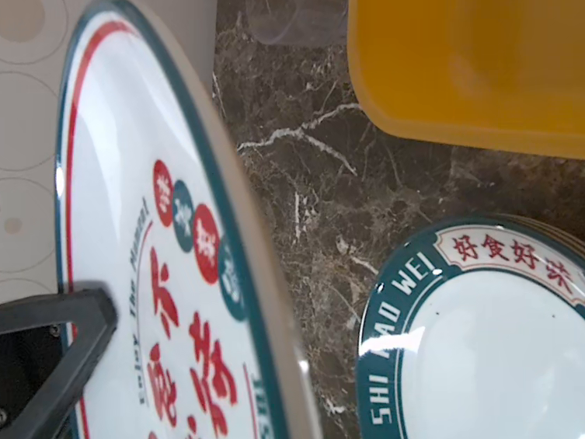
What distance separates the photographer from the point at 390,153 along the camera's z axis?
362 mm

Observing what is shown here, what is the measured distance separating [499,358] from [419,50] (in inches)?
6.37

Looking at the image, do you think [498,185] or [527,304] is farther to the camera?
[498,185]

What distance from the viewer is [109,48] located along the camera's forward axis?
14.6cm

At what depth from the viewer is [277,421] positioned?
0.217 ft

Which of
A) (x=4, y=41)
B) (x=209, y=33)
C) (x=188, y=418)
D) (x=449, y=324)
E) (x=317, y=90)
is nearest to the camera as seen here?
(x=188, y=418)

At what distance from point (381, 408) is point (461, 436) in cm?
5.4

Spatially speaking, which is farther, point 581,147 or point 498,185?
point 498,185

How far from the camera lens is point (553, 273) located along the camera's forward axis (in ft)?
0.75

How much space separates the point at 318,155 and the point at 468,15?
18.3 centimetres

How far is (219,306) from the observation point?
13.1 cm

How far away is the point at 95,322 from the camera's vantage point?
21.1 cm

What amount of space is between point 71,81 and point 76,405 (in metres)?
0.14

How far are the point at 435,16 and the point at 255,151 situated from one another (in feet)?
0.93

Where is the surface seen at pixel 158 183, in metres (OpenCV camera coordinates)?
(-0.038, -0.010, 0.153)

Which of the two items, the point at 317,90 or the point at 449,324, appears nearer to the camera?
the point at 449,324

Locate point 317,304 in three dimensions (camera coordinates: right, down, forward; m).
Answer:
(0.023, 0.067, 0.448)

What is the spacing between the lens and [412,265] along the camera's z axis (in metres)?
0.30

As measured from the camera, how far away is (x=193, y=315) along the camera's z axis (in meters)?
0.15

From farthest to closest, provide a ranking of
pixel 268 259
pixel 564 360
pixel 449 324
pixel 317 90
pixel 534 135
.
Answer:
pixel 317 90 > pixel 449 324 > pixel 564 360 > pixel 534 135 > pixel 268 259

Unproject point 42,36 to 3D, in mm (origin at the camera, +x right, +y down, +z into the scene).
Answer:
(-282, -197, 602)

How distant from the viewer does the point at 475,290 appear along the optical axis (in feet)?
0.91

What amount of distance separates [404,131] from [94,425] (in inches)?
7.09
